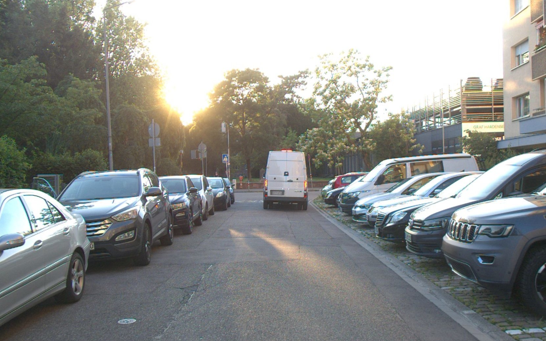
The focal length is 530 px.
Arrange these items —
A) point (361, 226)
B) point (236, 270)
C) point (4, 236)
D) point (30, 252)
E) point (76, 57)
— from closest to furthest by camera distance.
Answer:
point (4, 236)
point (30, 252)
point (236, 270)
point (361, 226)
point (76, 57)

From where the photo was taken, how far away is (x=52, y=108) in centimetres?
2185

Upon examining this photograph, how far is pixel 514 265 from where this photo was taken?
5.61 metres

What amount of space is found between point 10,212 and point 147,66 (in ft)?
155

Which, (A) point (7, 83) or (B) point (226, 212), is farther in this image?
(B) point (226, 212)

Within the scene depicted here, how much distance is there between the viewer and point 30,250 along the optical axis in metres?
5.41

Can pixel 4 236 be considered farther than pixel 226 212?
No

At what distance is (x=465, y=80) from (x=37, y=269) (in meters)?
51.0

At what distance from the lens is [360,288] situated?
717 centimetres

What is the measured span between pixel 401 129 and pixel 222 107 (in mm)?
22586

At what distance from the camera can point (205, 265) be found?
915 centimetres

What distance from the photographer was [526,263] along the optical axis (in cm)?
564

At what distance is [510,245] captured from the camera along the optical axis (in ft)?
17.6

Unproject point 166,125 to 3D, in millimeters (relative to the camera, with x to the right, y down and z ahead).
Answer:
(-6481, -2602, 32499)

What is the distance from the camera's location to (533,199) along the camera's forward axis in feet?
19.9

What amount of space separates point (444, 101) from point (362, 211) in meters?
44.5

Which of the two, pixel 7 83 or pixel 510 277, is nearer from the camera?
pixel 510 277

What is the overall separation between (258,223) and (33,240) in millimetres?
11534

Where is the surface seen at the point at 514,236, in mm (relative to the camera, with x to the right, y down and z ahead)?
(2519, 653, 5438)

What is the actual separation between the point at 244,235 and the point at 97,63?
28.0 meters

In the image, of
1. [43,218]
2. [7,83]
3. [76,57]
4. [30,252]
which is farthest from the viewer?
[76,57]

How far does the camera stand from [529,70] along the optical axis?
27679mm

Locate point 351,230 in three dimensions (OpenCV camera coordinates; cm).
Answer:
(231, 165, 1537)
